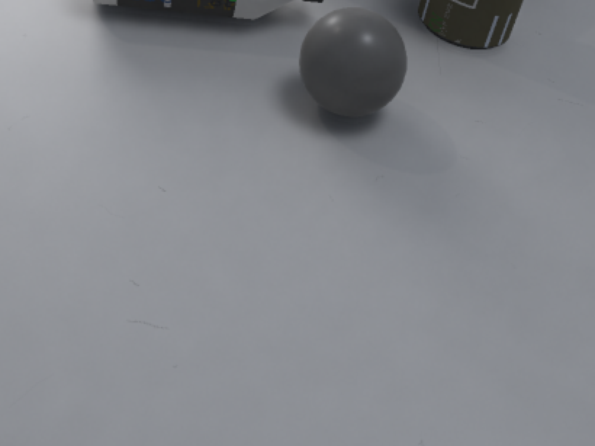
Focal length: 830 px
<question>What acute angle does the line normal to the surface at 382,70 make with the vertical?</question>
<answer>roughly 64°</answer>
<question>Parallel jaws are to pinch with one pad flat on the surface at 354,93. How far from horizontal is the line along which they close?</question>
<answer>roughly 0°</answer>
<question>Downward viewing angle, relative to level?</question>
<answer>roughly 45°</answer>
